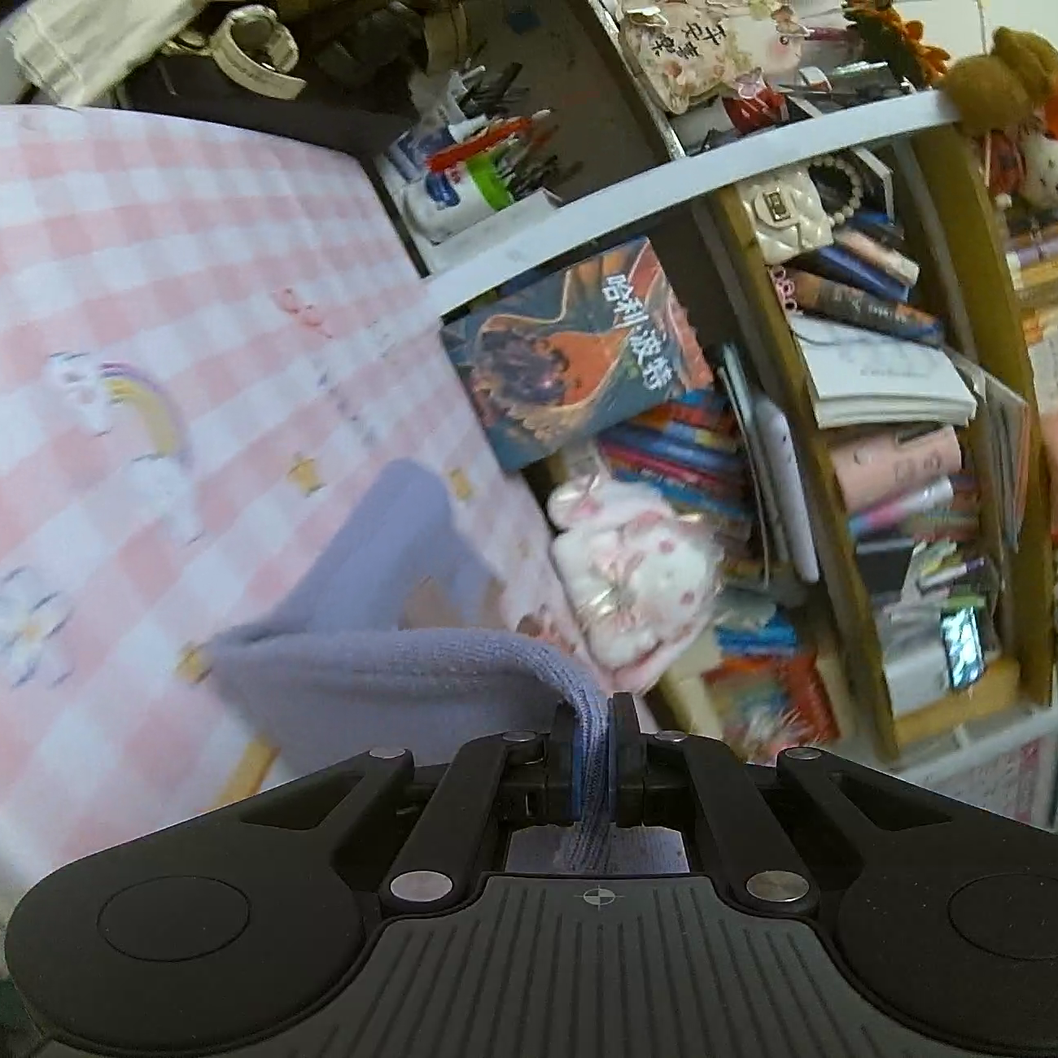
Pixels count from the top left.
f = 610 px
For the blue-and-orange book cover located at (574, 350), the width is 23 cm.
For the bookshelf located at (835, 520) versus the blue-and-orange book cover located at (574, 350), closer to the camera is the blue-and-orange book cover.
